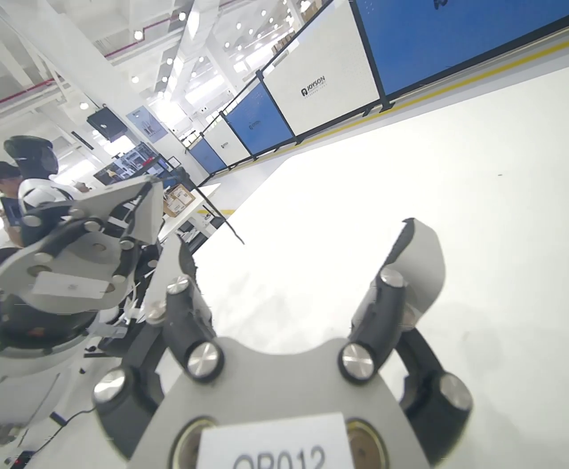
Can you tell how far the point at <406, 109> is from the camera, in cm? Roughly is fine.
170 centimeters
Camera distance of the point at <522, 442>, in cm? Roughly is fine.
10 centimeters
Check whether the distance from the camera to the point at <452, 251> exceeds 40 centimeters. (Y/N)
N
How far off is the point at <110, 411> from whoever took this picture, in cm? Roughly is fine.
6 centimeters
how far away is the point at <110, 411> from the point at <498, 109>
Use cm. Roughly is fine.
46 centimeters
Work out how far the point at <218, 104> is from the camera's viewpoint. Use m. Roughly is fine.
4.54 meters
